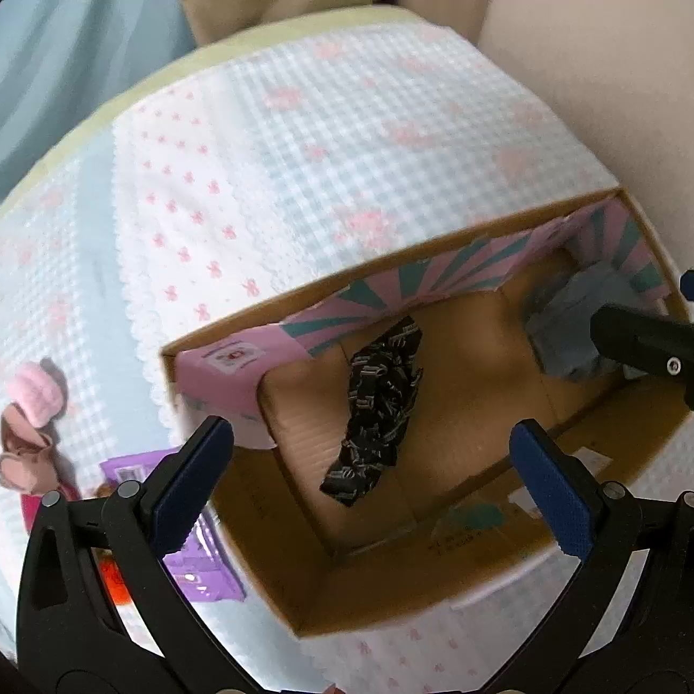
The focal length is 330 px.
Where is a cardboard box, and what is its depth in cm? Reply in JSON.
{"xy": [445, 521], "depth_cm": 18.8}
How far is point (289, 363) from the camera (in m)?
0.214
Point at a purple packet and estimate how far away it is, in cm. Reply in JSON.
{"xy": [202, 572], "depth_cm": 17.7}
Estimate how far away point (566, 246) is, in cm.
23.3
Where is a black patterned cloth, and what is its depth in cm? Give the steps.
Pixel: (383, 379)
Opposite edges: (349, 404), (408, 419)
Size in pixels = √((408 - 349)² + (419 - 404)²) = 61 px
Physical size ≈ 3.8 cm
Distance from the camera = focal length · physical size / size in pixels = 330 · 3.8 / 61 = 20.6 cm
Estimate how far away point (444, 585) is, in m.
0.128
